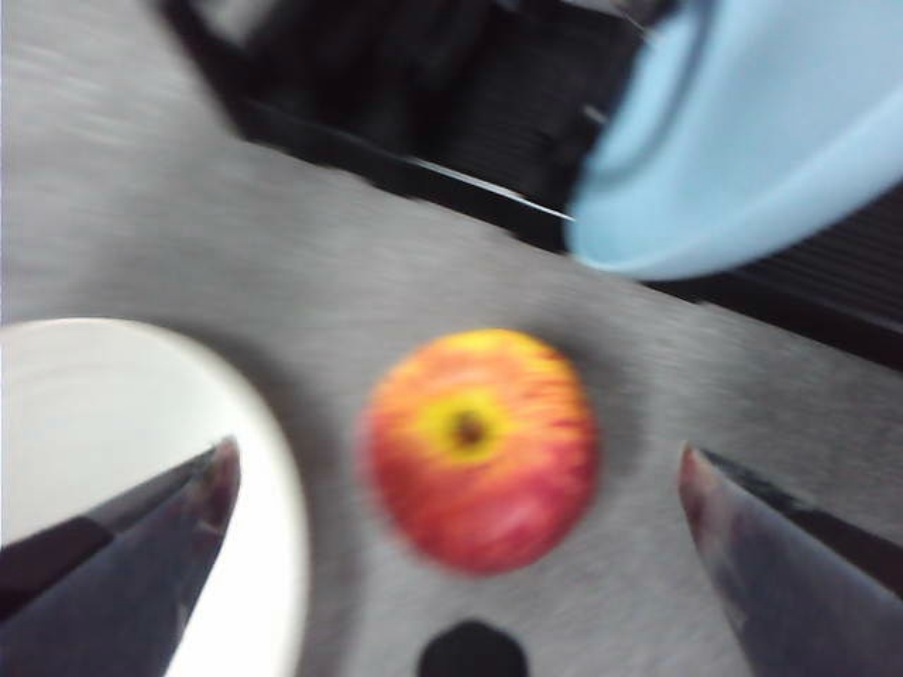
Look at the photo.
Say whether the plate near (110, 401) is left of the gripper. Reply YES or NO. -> YES
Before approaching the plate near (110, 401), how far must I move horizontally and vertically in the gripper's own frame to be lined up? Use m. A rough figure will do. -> Left 0.14 meters, down 0.04 meters
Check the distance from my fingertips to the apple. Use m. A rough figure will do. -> About 0.03 meters
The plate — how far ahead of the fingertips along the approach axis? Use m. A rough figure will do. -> About 0.11 meters
